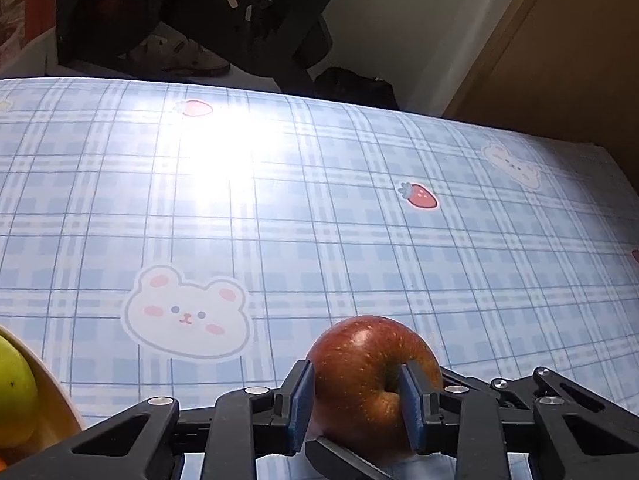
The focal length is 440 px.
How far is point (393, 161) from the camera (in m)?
0.321
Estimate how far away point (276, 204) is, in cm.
25.8
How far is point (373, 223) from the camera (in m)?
0.277
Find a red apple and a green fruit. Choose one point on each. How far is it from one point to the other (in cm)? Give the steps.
Red apple: at (358, 355), depth ≈ 14.2 cm
Green fruit: at (3, 406), depth ≈ 11.6 cm
Difference in the image plane ≈ 13.2 cm
Depth difference = 14.2 - 11.6 = 2.6 cm
Straight-line distance = √(difference in the image plane² + depth difference²) = √(13.2² + 2.6²) = 13.5 cm
